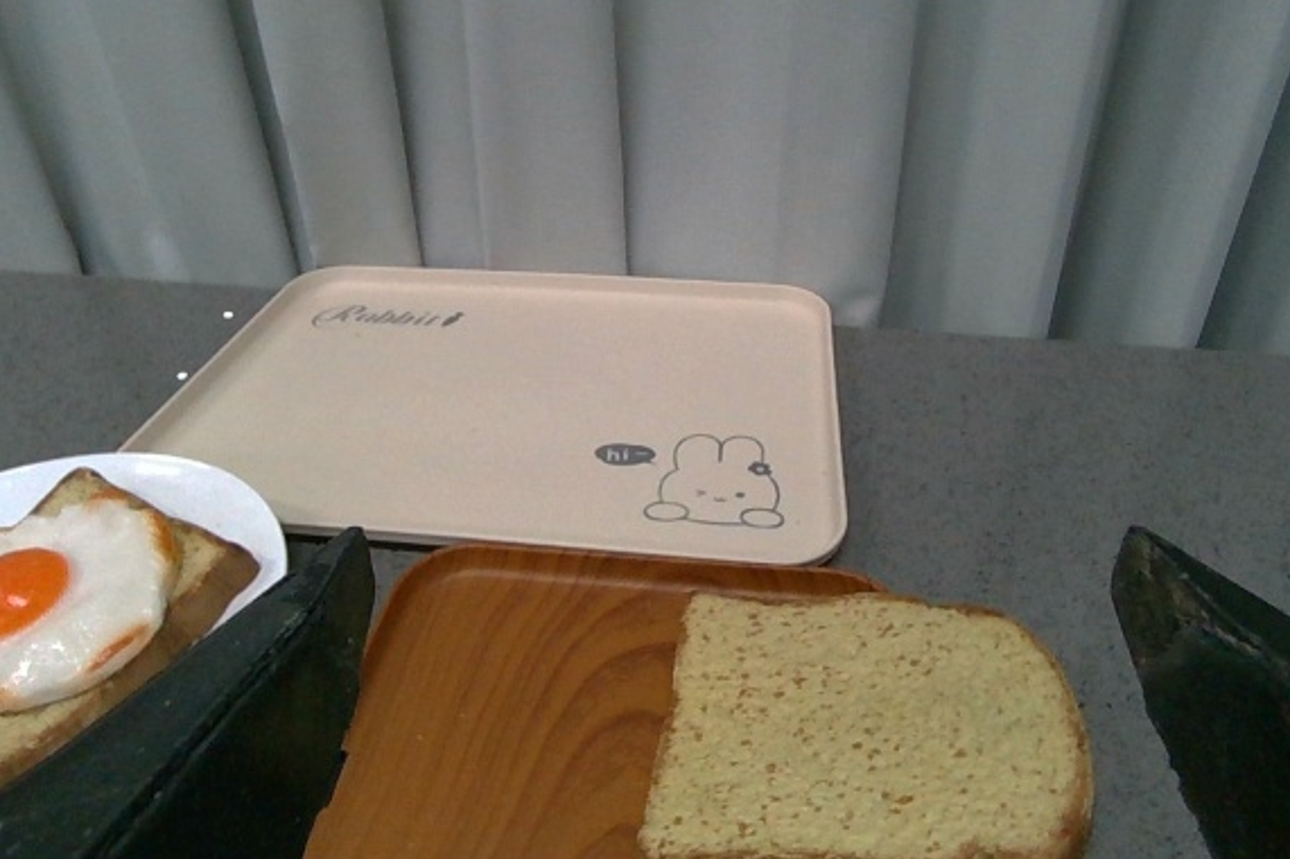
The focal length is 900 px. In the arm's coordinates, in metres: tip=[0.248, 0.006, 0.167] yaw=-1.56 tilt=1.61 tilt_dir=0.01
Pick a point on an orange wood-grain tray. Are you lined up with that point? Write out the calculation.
Orange wood-grain tray: at (516, 699)
Where the gripper would land if lowered straight down: below the image
Error right in the image ≈ -0.069 m
Error up in the image ≈ 0.172 m
Image right, in the arm's axes = (cos(yaw), sin(yaw)) = (cos(-1.56), sin(-1.56)) = (0.011, -1.000)
Image up, in the arm's axes = (-sin(yaw), cos(yaw)) = (1.000, 0.011)
Move = error right · image right + error up · image up = -0.069 · (0.011, -1.000) + 0.172 · (1.000, 0.011) = (0.171, 0.071) m
Goal = tip + move = (0.248, 0.006) + (0.171, 0.071) = (0.419, 0.077) m
Distance to move = √(0.171² + 0.071²) = 0.185 m
Lined up (within 0.02 m)? 0.185 ≥ 0.02, so no
